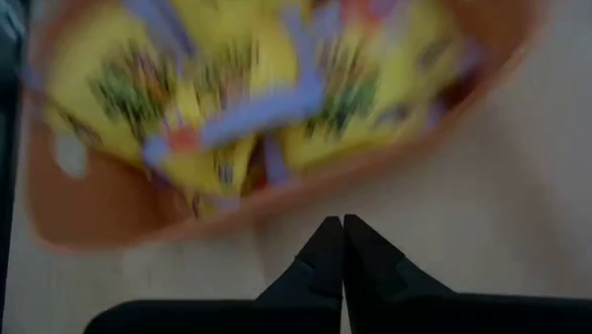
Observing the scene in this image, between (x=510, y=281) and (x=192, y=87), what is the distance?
0.16 meters

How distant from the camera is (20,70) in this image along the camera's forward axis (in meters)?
0.30

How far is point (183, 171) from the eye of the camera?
137 millimetres

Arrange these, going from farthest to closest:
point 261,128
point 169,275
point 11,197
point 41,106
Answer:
point 11,197, point 169,275, point 41,106, point 261,128

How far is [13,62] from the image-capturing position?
301 mm

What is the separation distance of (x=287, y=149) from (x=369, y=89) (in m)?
0.04

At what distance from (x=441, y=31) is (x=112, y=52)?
0.15m

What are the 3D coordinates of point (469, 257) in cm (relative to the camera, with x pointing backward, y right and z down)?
(-14.0, 7.6, 4.0)

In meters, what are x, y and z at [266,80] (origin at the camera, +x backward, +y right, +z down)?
(-0.133, -0.012, -0.035)

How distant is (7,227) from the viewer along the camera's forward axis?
0.25m

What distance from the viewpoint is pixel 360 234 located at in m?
0.09

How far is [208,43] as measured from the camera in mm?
153

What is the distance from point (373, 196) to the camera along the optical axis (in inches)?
6.39

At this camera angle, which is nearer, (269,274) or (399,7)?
(399,7)

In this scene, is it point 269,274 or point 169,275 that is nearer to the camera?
point 269,274

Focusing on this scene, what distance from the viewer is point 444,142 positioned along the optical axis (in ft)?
0.52

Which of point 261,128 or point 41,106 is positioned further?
point 41,106

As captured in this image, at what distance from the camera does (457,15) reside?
0.446 feet

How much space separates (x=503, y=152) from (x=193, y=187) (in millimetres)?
140

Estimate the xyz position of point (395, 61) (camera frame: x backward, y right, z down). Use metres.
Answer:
(-0.131, 0.040, -0.042)

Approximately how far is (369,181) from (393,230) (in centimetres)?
2.7

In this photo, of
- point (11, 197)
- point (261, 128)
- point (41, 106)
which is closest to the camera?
point (261, 128)

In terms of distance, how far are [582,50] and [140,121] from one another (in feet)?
0.69
